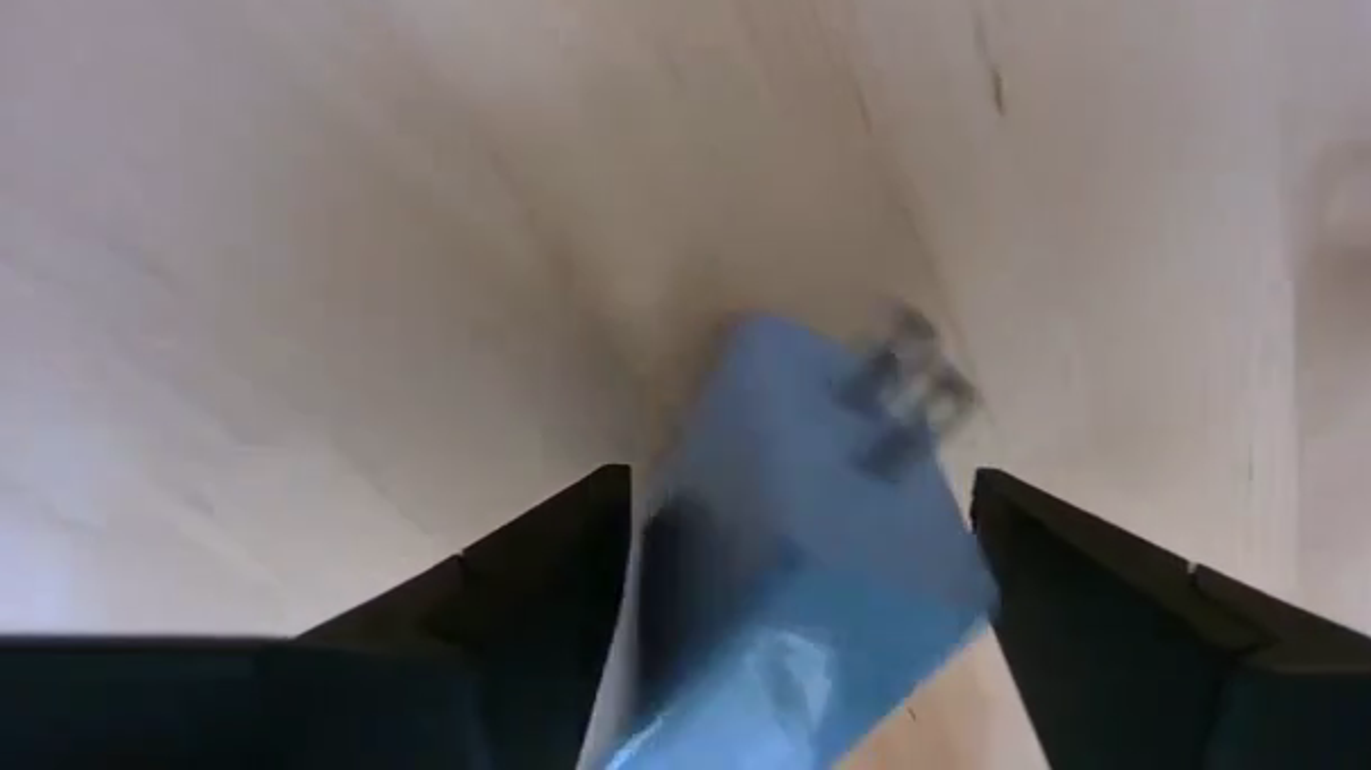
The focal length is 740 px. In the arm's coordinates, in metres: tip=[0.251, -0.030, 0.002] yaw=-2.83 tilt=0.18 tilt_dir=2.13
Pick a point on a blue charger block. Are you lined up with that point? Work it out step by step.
Blue charger block: pixel (821, 587)
Going straight down, the gripper lands at: (797, 497)
Offset right in the picture ≈ -0.002 m
Offset up in the picture ≈ 0.013 m, ignoring height (the point only appears below the landing spot because of the viewpoint)
Picture right, in the arm's axes = (cos(yaw), sin(yaw)) = (cos(-2.83), sin(-2.83)) = (-0.952, -0.307)
Picture up, in the arm's axes = (-sin(yaw), cos(yaw)) = (0.307, -0.952)
Move = offset right × picture right + offset up × picture up = -0.002 × (-0.952, -0.307) + 0.013 × (0.307, -0.952) = (0.006, -0.012) m
Target = tip + move = (0.251, -0.030) + (0.006, -0.012) = (0.257, -0.042) m
Length of the move = √(0.006² + (-0.012)²) = 0.013 m
Lined up (within 0.02 m)? 0.013 < 0.02, so yes
